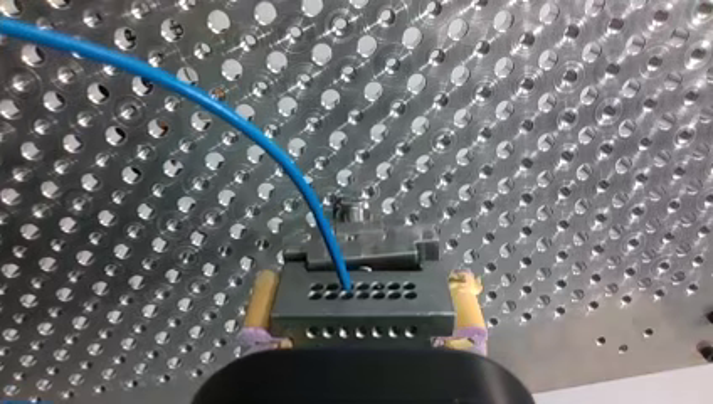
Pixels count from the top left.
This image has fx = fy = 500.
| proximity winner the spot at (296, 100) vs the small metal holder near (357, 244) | the small metal holder near (357, 244) |
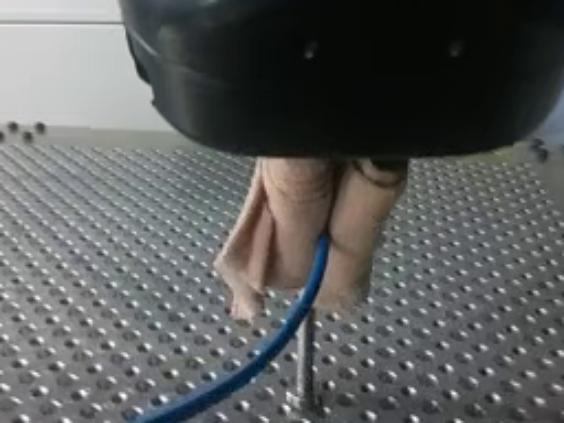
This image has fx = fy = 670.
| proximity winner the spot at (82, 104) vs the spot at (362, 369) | the spot at (362, 369) |
